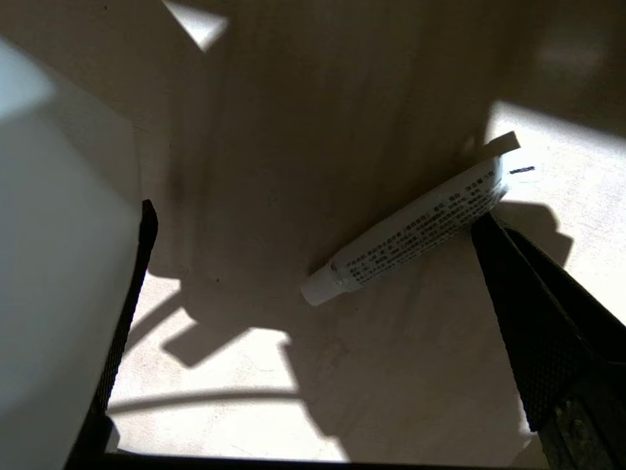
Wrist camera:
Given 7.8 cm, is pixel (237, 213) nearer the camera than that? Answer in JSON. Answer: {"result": false}
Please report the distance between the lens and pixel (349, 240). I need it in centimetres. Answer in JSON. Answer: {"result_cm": 12.4}
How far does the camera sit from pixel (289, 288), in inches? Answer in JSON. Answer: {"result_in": 5.3}
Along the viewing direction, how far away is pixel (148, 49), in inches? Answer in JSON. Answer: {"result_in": 4.1}
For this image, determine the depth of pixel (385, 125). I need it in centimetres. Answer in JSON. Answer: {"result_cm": 10.9}
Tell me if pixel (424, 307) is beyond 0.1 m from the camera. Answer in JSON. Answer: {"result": true}
